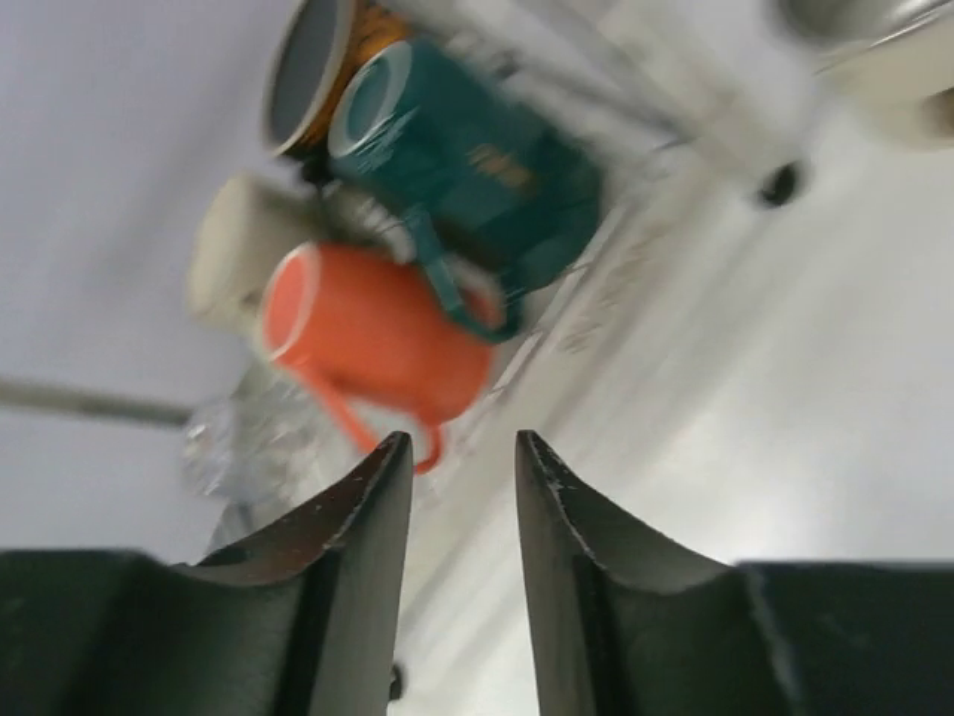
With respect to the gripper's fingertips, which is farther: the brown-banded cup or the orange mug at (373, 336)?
the brown-banded cup
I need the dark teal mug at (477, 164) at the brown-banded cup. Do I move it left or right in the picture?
left
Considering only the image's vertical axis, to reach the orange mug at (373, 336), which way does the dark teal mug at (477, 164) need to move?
down
